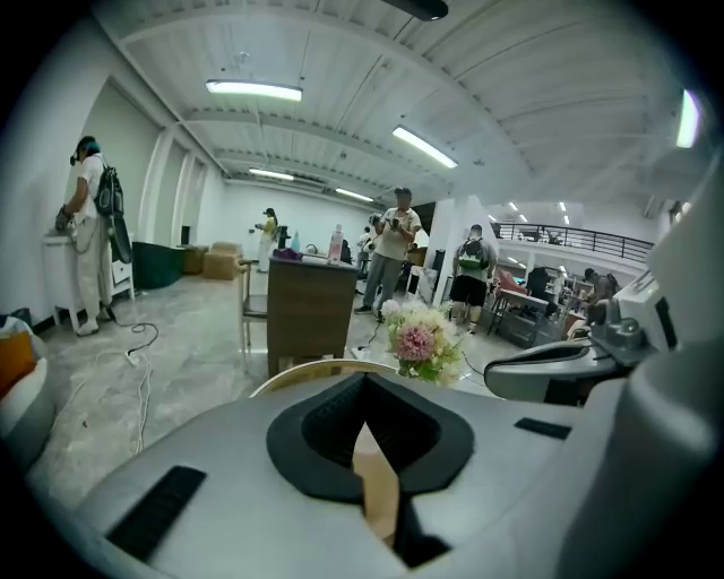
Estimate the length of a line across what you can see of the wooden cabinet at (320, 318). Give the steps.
True size ≈ 45.4 cm
Edges: (266, 315), (350, 320)
Apparent size = √((350 − 266)² + (320 − 315)²) = 84 px
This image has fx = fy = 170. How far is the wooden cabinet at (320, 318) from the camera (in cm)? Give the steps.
Depth = focal length × true size / apparent size = 170 × 45.4 / 84 = 91.9 cm
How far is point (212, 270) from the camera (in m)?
2.43
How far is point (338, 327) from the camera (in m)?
0.96
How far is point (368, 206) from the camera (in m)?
5.17
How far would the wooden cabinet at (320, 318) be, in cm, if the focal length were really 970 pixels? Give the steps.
Depth = focal length × true size / apparent size = 970 × 45.4 / 84 = 524.3 cm
